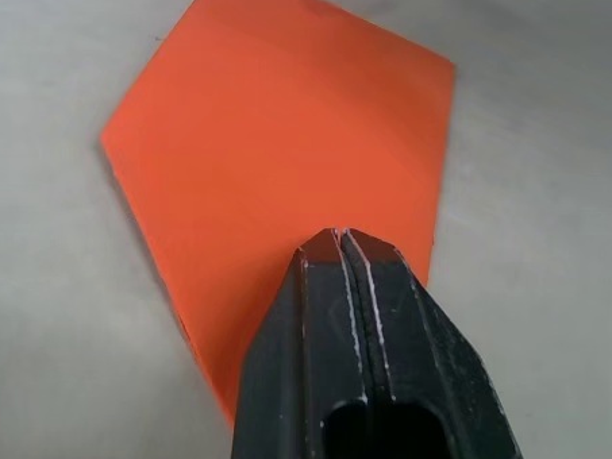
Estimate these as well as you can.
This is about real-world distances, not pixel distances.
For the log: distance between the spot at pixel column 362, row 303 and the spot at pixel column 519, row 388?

4.4 cm

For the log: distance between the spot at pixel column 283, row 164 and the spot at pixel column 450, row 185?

4.1 cm

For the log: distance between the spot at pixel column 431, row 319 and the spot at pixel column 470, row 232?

5.2 cm

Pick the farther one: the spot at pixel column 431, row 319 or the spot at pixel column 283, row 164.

The spot at pixel column 283, row 164

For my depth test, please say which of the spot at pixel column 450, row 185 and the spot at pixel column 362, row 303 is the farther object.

The spot at pixel column 450, row 185

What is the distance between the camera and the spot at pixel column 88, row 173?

9.8 cm

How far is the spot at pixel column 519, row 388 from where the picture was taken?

9.7 cm

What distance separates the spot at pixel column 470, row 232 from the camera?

11.6 cm

